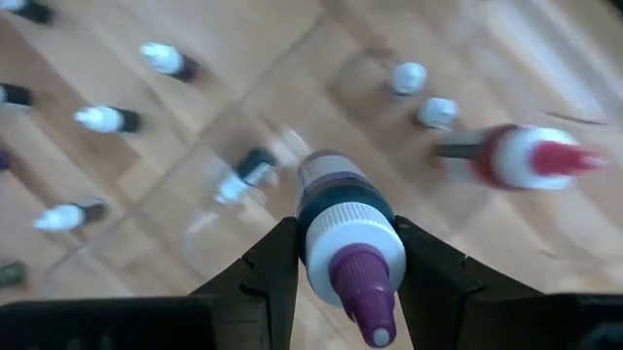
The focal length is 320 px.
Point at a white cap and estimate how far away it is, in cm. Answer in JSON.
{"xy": [410, 72], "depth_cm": 18.6}
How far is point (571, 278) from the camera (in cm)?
23.8
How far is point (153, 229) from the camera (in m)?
0.256
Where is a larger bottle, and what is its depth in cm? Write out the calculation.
Pixel: (353, 251)
Opposite edges: (303, 263), (398, 235)
Span in pixels = √((398 - 303)² + (263 - 235)²) = 99 px
True span ≈ 2.7 cm
Distance from the camera = focal length · true span / span in pixels = 320 · 2.7 / 99 = 8.7 cm
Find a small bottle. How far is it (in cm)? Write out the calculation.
Pixel: (104, 120)
Opposite edges: (107, 107), (107, 132)
Span in pixels = 132 - 107 = 25 px
True span ≈ 1.7 cm
Distance from the camera = focal length · true span / span in pixels = 320 · 1.7 / 25 = 21.8 cm
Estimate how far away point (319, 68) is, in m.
0.234
